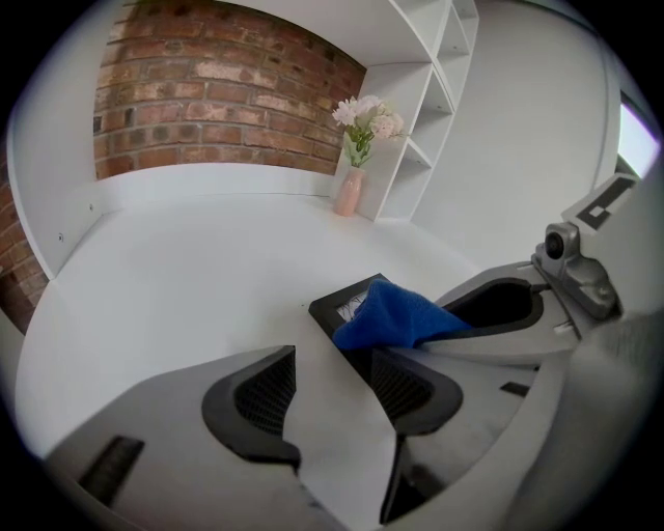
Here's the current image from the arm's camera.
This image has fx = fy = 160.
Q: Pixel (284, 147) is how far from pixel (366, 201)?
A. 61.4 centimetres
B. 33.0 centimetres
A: B
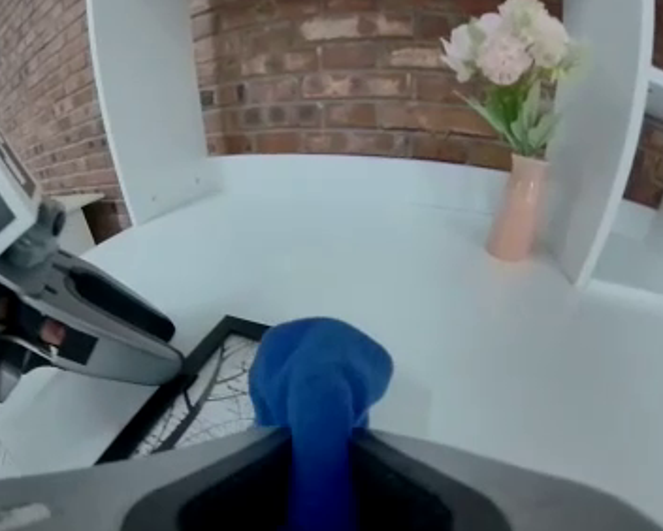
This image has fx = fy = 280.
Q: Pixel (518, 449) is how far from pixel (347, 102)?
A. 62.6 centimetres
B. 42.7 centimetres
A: A
